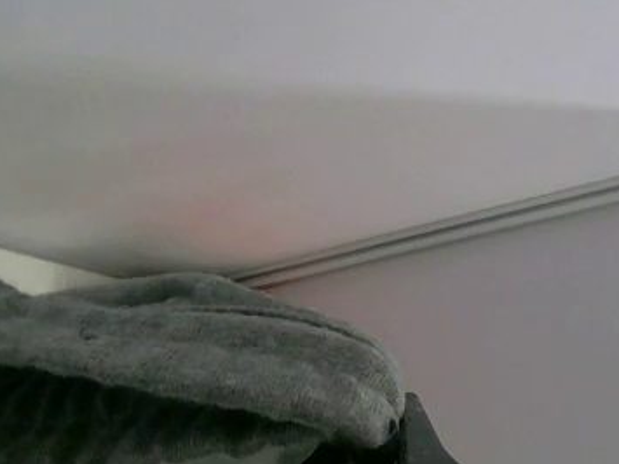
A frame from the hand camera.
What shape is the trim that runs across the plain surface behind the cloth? Long, straight and narrow
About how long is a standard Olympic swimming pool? 50 metres
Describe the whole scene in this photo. A bunched, dark grey-green item fills the lower left, with a small black part showing beside it at the bottom. Behind it are plain, pale grey surfaces with a long strip of trim running diagonally between them.
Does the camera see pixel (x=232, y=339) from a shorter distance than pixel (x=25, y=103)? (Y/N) Y
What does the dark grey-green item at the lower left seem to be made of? It seems to be made of soft, fuzzy fabric.
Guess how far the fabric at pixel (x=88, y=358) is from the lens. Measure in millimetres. 113 mm
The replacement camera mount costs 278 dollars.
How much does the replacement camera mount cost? 278 dollars
